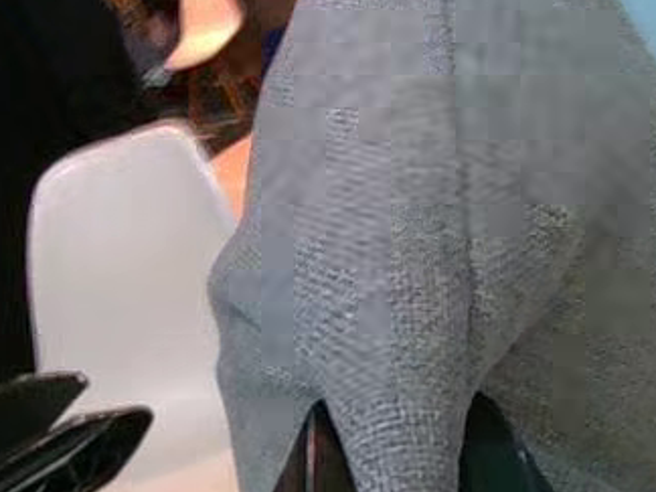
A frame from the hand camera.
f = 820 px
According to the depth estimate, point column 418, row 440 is 7.6 centimetres from the camera.
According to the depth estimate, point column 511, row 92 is 11.2 centimetres from the camera.
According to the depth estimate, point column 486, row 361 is 8.7 centimetres from the camera.
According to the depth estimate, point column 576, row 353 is 11.5 centimetres from the camera.
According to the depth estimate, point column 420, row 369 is 8.0 centimetres from the camera.
